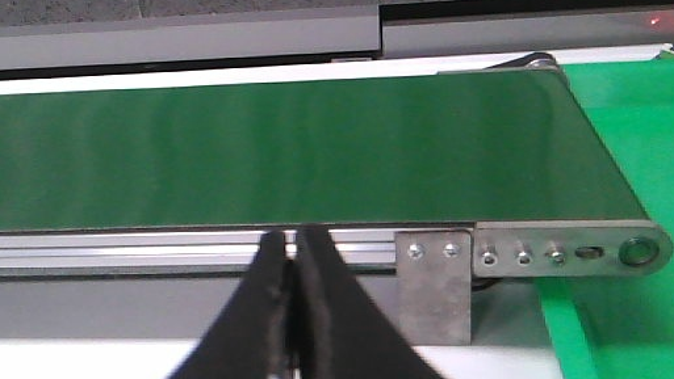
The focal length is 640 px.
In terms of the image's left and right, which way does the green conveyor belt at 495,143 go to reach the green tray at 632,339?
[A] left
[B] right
B
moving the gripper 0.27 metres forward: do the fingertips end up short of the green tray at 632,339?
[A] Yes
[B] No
B
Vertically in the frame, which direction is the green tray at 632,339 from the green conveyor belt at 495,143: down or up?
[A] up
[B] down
B
